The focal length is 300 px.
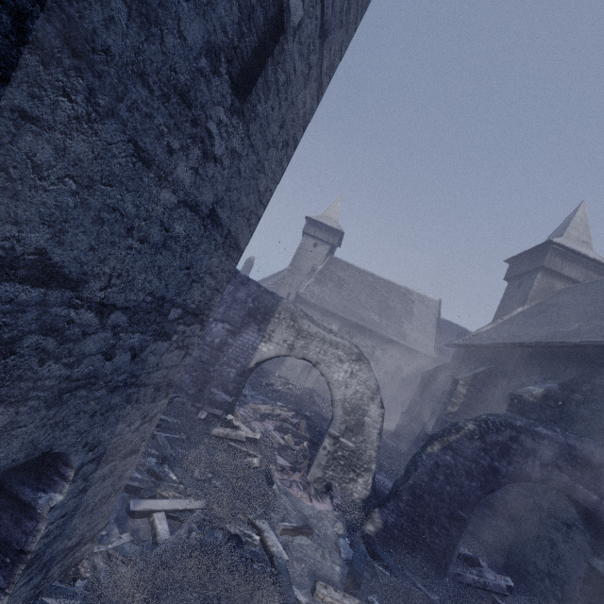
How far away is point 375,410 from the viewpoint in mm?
8320

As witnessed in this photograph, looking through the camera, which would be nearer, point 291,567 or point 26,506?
point 26,506

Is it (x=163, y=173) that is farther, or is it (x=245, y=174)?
(x=245, y=174)

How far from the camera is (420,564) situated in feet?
19.9

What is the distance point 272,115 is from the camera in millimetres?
3051

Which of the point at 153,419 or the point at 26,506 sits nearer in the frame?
the point at 26,506

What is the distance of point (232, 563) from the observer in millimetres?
4152

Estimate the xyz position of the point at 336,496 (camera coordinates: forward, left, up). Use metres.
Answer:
(7.57, -0.86, -4.89)

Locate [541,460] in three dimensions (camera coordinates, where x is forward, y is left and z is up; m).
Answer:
(6.64, -5.26, -3.48)

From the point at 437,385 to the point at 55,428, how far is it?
19384 millimetres

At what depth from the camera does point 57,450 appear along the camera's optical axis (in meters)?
2.21

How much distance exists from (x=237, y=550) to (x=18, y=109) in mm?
5175

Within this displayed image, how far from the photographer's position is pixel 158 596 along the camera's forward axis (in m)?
3.38

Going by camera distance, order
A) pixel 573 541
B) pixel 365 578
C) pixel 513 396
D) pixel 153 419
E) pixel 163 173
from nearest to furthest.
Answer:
pixel 163 173 < pixel 153 419 < pixel 365 578 < pixel 573 541 < pixel 513 396

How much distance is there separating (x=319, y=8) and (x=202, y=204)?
2357 mm

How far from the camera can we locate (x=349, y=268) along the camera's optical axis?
1259 inches

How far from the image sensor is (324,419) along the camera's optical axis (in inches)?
557

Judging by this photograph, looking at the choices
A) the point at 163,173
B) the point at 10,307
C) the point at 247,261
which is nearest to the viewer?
the point at 10,307

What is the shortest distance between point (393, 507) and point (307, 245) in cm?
2670

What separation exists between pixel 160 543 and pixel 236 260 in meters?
3.99

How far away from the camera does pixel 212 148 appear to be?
237 cm

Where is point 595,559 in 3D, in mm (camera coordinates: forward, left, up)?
(5660, -5510, -4820)

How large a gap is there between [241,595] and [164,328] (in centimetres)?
351
